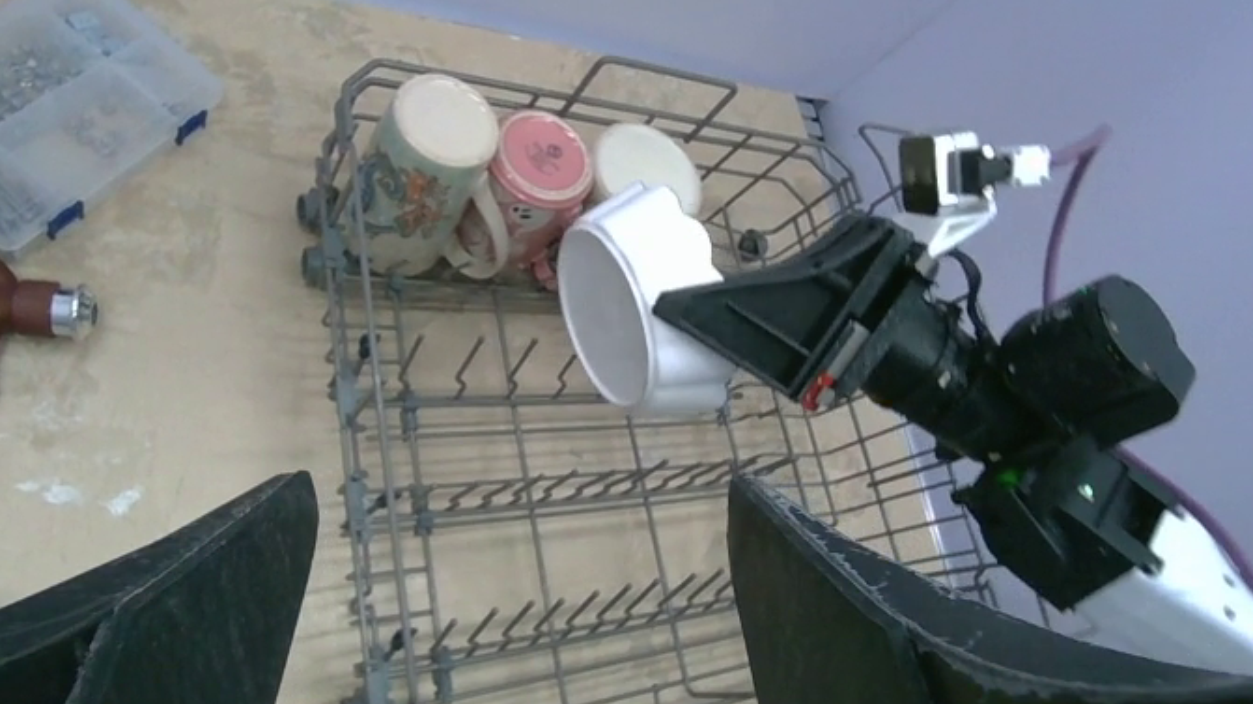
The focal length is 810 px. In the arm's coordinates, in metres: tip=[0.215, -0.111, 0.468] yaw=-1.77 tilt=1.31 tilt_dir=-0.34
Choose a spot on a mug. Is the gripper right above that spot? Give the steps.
Mug: pixel (436, 135)
Going straight down, the gripper lands at: (213, 661)
Gap right in the image ≈ 0.061 m
Gap up in the image ≈ 0.314 m
Image right, in the arm's axes = (cos(yaw), sin(yaw)) = (cos(-1.77), sin(-1.77)) = (-0.198, -0.980)
Image up, in the arm's axes = (-sin(yaw), cos(yaw)) = (0.980, -0.198)
Move = gap right * image right + gap up * image up = 0.061 * (-0.198, -0.980) + 0.314 * (0.980, -0.198) = (0.296, -0.122) m
New position = tip + move = (0.215, -0.111) + (0.296, -0.122) = (0.511, -0.233) m
Length of the move = sqrt(0.296^2 + (-0.122)^2) = 0.320 m
Lined up (within 0.02 m)? 0.320 >= 0.02, so no
